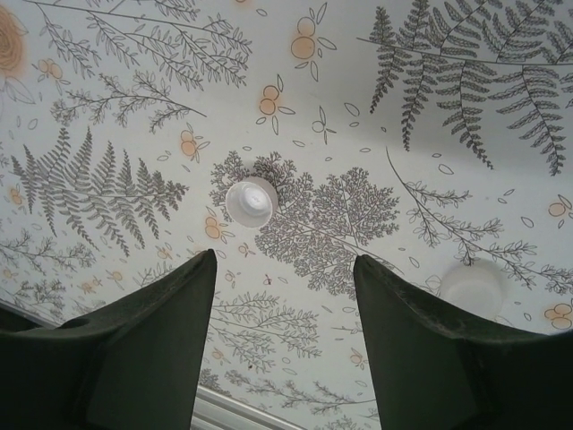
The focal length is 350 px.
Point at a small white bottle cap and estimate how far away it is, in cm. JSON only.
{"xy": [472, 288], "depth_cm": 20.9}
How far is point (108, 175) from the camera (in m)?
0.26
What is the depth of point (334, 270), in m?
0.23
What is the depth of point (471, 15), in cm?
15.9
